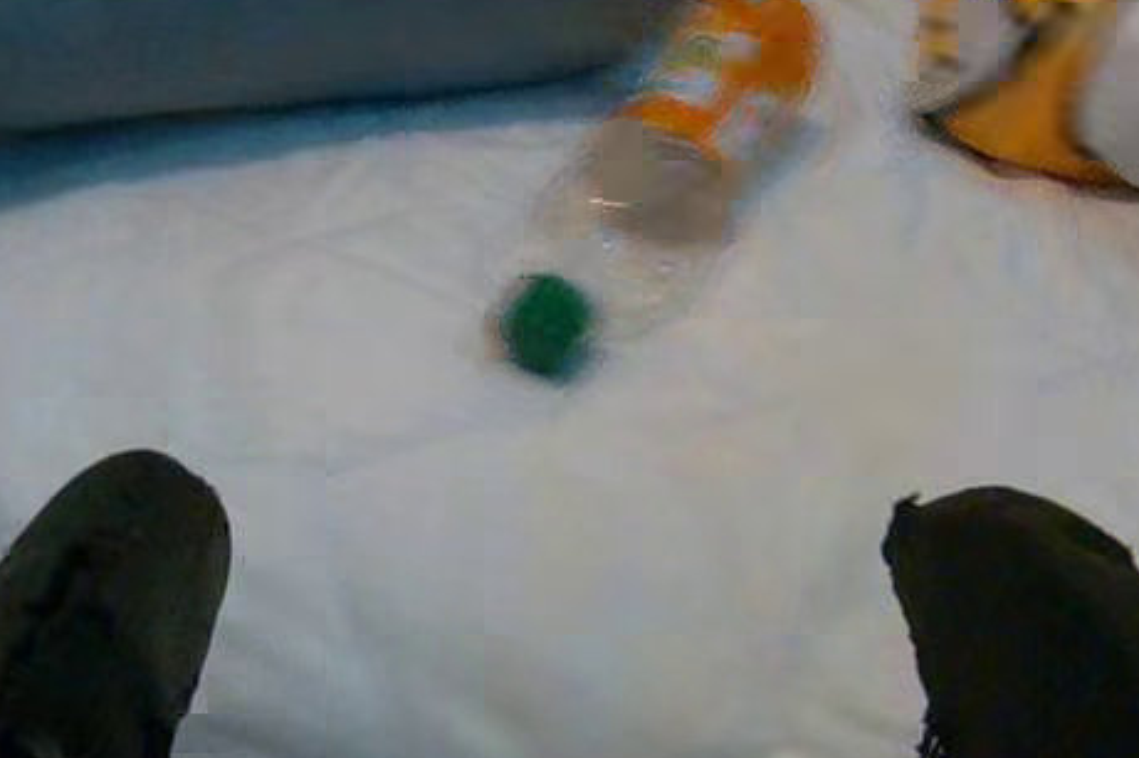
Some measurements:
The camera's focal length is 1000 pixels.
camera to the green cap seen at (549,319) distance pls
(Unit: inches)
Somewhere near 12.4 inches.
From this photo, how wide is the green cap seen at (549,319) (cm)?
3.0 centimetres
